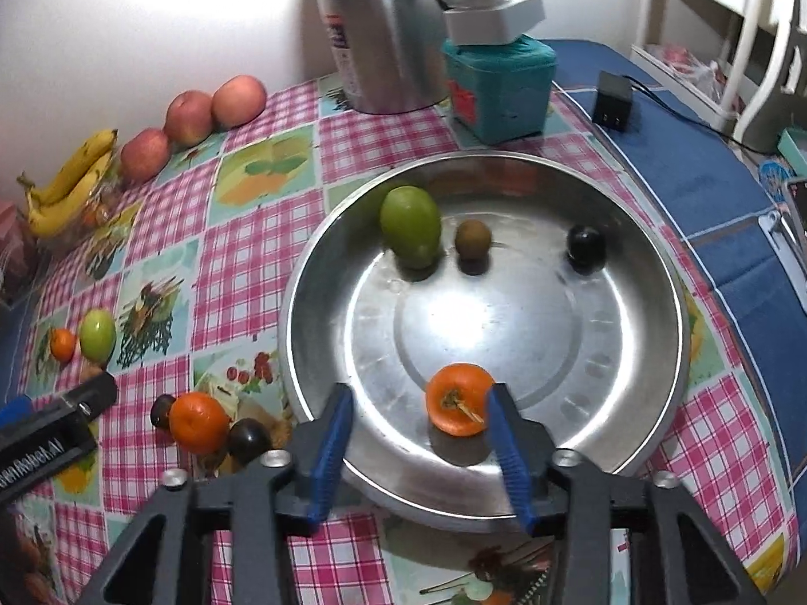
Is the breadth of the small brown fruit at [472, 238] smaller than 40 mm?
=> Yes.
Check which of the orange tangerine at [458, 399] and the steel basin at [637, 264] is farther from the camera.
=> The steel basin is more distant.
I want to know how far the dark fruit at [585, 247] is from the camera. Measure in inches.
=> Maybe 8 in.
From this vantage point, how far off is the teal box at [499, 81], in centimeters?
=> 22 cm from the camera.
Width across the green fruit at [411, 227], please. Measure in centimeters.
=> Around 4 cm, I'd say.
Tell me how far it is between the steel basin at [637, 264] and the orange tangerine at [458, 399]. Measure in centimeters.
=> Approximately 14 cm.
